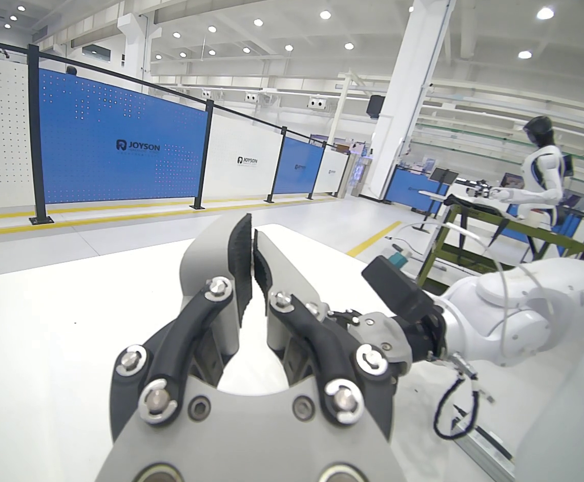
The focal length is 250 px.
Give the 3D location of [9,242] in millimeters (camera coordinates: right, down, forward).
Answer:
(-1691, 13, 1185)

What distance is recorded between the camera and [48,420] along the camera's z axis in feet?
0.594

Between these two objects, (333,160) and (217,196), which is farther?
(333,160)

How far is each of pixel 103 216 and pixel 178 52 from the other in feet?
22.693

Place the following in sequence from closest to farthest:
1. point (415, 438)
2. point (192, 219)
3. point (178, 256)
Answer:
1. point (415, 438)
2. point (178, 256)
3. point (192, 219)

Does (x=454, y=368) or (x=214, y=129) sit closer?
(x=454, y=368)

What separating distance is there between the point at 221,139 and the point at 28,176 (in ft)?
5.842

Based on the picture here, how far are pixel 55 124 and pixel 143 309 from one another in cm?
194.5

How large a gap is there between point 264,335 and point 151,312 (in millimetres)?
175

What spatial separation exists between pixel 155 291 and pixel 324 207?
4077 mm

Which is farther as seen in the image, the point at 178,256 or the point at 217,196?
the point at 217,196

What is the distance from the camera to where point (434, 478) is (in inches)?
9.95

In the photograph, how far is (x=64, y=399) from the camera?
202 mm

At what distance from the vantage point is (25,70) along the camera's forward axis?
114.7 centimetres

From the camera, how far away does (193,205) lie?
269.3 cm

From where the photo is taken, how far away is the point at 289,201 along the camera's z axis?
409.1 centimetres

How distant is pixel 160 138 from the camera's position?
2.064 m

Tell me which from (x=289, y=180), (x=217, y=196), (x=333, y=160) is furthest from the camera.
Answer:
(x=333, y=160)

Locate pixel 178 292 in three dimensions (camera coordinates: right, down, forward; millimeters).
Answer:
(-199, 90, 409)

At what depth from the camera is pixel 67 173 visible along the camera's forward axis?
5.102 ft

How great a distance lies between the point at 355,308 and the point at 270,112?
6.813 m

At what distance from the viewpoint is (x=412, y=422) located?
1.018 ft

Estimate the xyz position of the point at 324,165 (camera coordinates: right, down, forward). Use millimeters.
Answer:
(622, -1475, 4874)
